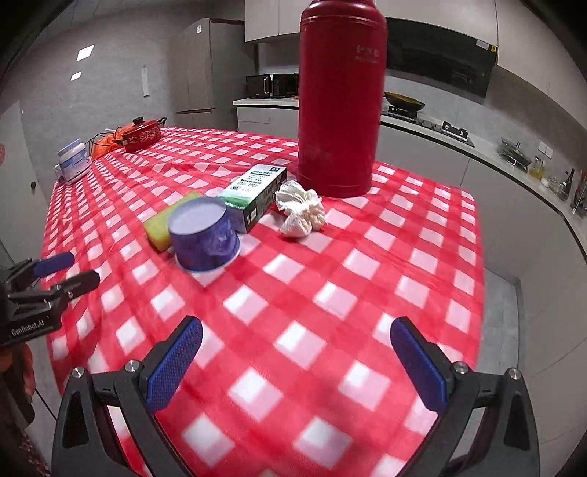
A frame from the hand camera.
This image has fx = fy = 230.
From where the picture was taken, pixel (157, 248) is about 9.7 inches away.
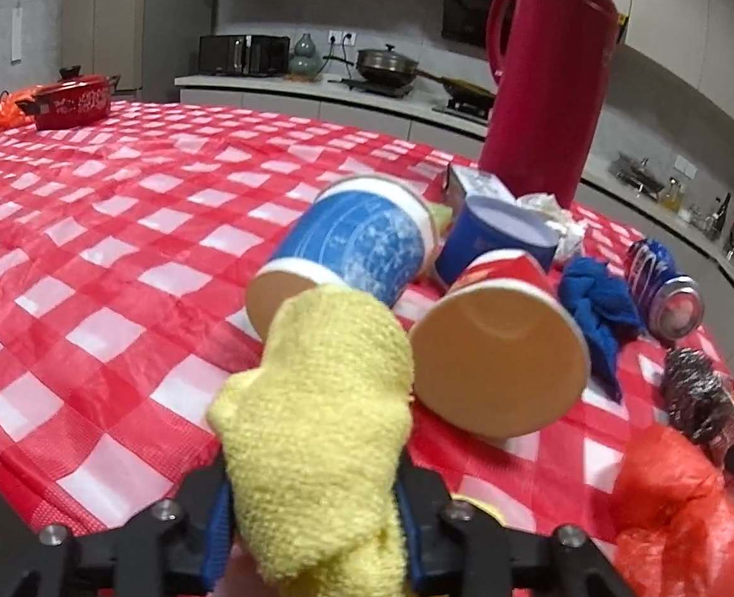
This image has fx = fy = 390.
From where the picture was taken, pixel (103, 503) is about 3.6 inches away.
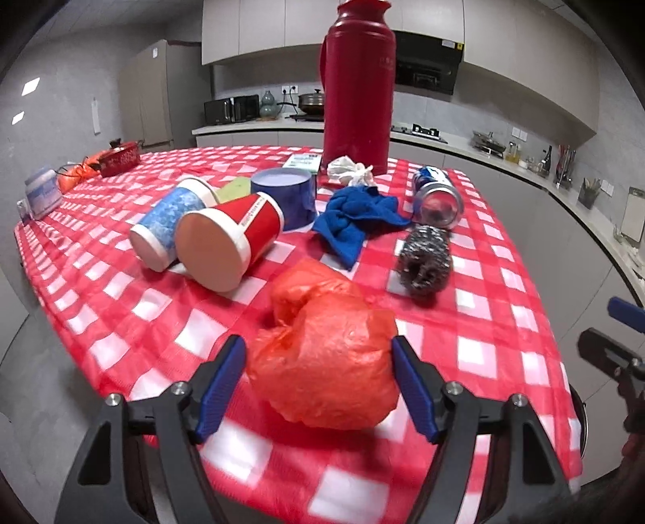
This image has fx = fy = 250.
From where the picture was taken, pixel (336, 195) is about 10.2 inches away.
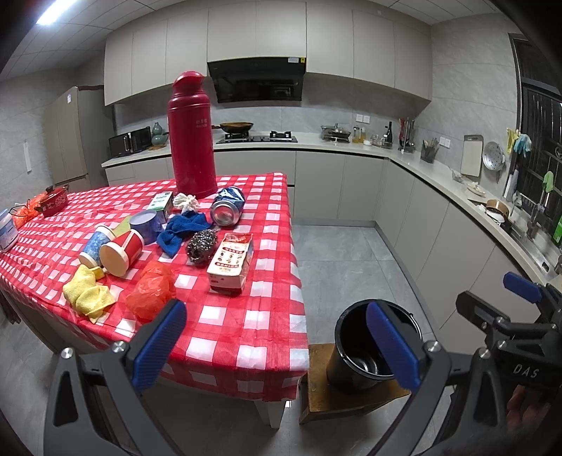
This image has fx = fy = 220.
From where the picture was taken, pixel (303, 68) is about 57.6 inches away.
